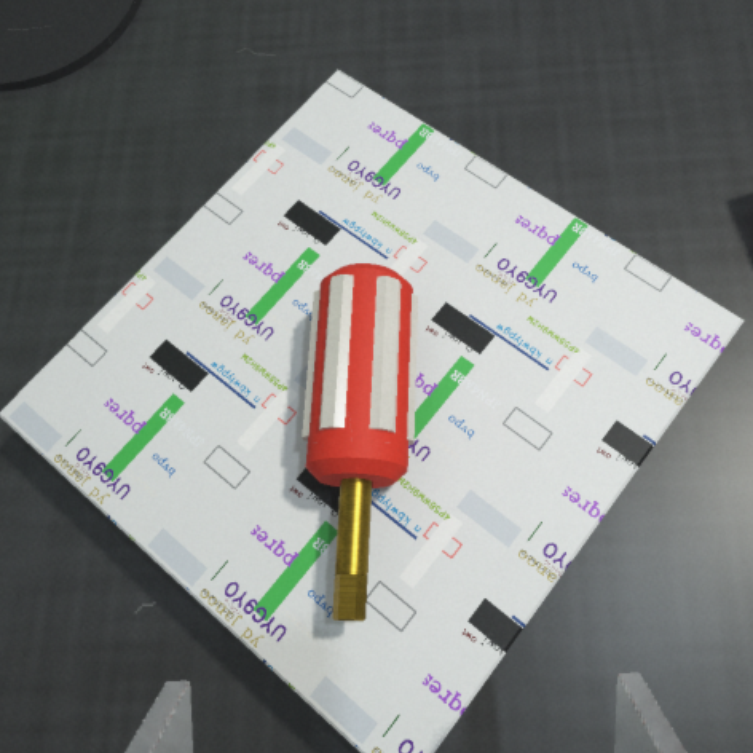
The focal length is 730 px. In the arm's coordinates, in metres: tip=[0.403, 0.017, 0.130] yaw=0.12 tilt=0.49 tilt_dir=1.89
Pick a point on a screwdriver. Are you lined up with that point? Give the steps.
Screwdriver: at (359, 406)
Spot straight below the gripper: (431, 708)
Gap right in the picture ≈ -0.014 m
Gap up in the picture ≈ 0.066 m
Picture right, in the arm's axes = (cos(yaw), sin(yaw)) = (cos(0.12), sin(0.12)) = (0.993, 0.120)
Picture up, in the arm's axes = (-sin(yaw), cos(yaw)) = (-0.120, 0.993)
Move = gap right × picture right + gap up × picture up = -0.014 × (0.993, 0.120) + 0.066 × (-0.120, 0.993) = (-0.022, 0.064) m
New position = tip + move = (0.403, 0.017) + (-0.022, 0.064) = (0.381, 0.081) m
Length of the move = √((-0.022)² + 0.064²) = 0.068 m
Lined up (within 0.02 m)? 0.068 ≥ 0.02, so no
